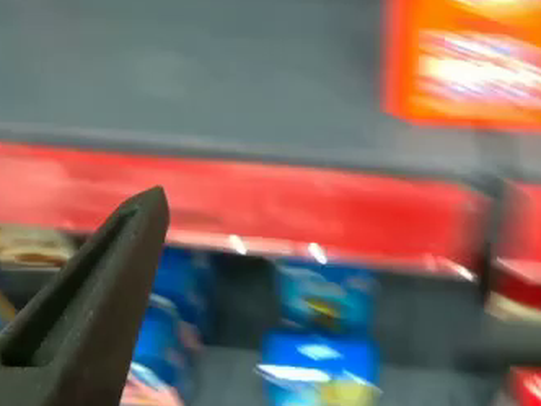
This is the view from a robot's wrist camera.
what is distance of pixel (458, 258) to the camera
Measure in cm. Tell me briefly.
In this image, the depth of pixel (458, 258) is roughly 20.3 centimetres.
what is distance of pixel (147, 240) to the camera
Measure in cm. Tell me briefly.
In this image, the depth of pixel (147, 240) is roughly 11.2 centimetres.
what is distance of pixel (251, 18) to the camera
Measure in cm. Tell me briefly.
In this image, the depth of pixel (251, 18) is roughly 26.9 centimetres.
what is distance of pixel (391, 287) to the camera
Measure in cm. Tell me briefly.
In this image, the depth of pixel (391, 287) is roughly 56.8 centimetres.
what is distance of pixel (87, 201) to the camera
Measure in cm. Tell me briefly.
In this image, the depth of pixel (87, 201) is roughly 22.5 centimetres.
